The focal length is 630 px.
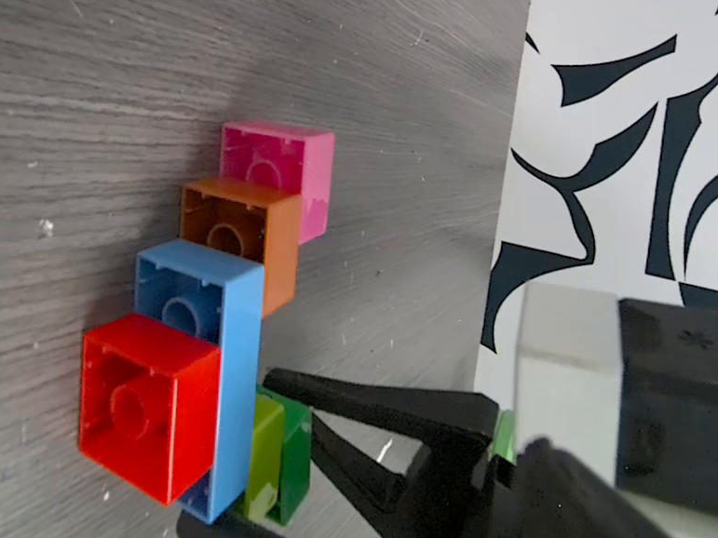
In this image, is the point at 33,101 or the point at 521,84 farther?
the point at 521,84

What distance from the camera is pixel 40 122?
126 mm

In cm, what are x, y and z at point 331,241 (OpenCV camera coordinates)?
(-1.4, -1.3, 29.6)

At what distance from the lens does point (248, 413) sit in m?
0.181

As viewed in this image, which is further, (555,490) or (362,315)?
(362,315)

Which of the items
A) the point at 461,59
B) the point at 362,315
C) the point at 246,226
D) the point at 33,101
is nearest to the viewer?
the point at 33,101

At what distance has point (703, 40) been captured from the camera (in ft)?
2.166

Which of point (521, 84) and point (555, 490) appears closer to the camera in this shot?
point (555, 490)

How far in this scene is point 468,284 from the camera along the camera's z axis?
2.019 feet

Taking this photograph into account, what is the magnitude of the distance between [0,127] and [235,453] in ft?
0.339

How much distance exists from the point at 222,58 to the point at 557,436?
0.432 feet

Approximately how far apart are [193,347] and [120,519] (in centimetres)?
6.9

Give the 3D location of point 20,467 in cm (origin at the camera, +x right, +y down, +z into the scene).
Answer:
(-8.2, 4.5, 14.8)

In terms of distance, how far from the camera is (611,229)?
0.703 metres

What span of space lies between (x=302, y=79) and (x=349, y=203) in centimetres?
8.1

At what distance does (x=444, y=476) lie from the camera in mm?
233

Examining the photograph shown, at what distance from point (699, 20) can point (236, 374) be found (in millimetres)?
655

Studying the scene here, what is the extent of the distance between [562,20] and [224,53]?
0.600 m

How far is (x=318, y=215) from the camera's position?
0.203 metres

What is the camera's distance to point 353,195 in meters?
0.313

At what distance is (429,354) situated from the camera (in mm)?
524

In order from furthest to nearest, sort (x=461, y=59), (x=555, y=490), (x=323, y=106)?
(x=461, y=59)
(x=323, y=106)
(x=555, y=490)

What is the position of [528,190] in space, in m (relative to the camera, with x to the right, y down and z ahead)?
(0.173, -0.086, 0.727)
